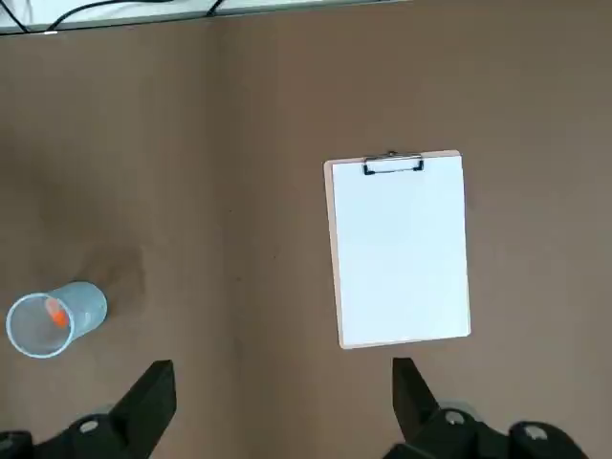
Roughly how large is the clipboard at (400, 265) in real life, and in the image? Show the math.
Real size ≈ 31.3 cm
Endpoints: (391, 151), (407, 342)
Apparent size = sqrt((407 - 391)^2 + (342 - 151)^2) = 192 px
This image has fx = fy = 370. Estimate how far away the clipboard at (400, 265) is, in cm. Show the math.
Distance from the camera = focal length * real size / apparent size = 370 * 31.3 / 192 = 60.3 cm
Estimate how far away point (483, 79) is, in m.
0.592
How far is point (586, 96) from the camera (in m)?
0.598
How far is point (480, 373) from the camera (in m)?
0.619
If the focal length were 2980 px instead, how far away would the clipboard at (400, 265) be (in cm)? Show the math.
Distance from the camera = focal length * real size / apparent size = 2980 * 31.3 / 192 = 485.8 cm
